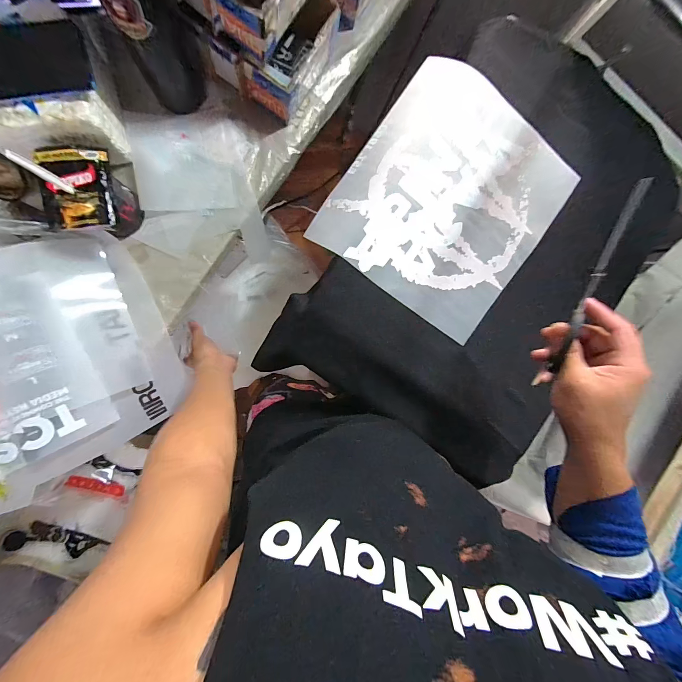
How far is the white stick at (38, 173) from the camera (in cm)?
35.7
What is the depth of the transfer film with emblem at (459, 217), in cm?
45.6
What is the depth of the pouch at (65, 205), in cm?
40.4
